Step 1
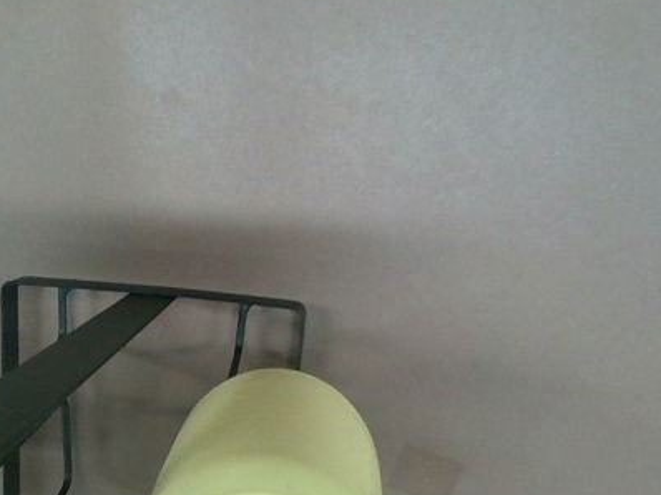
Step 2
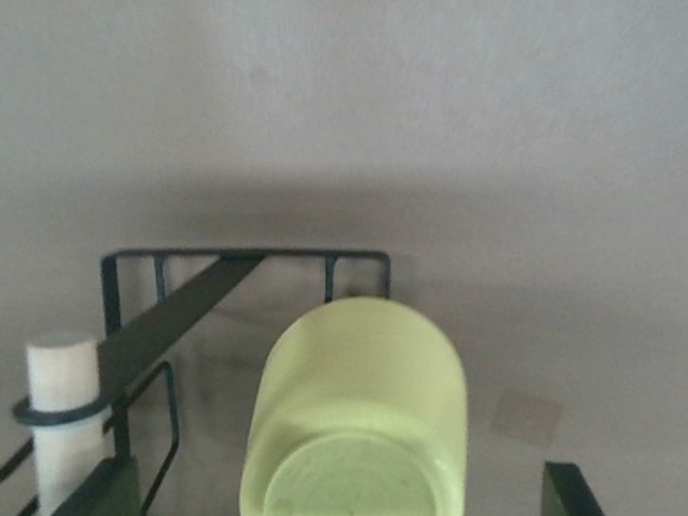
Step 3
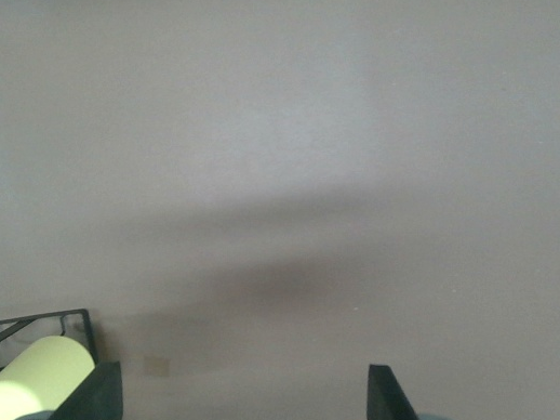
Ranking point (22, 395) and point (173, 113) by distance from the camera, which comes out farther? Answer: Point (173, 113).
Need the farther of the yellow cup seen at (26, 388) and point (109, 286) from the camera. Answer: Point (109, 286).
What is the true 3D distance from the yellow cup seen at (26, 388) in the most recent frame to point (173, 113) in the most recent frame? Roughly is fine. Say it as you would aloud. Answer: Eleven inches.
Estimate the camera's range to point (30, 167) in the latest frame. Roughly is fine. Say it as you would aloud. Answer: Eighteen inches.
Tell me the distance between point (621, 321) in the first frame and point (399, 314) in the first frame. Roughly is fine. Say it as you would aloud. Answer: Four inches.
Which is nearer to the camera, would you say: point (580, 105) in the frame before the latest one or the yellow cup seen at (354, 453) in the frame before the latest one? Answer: The yellow cup seen at (354, 453) in the frame before the latest one.
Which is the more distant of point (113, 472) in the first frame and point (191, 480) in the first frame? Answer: Point (113, 472) in the first frame.
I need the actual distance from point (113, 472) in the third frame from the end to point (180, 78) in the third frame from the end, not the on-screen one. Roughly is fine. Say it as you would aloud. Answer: Seven inches.
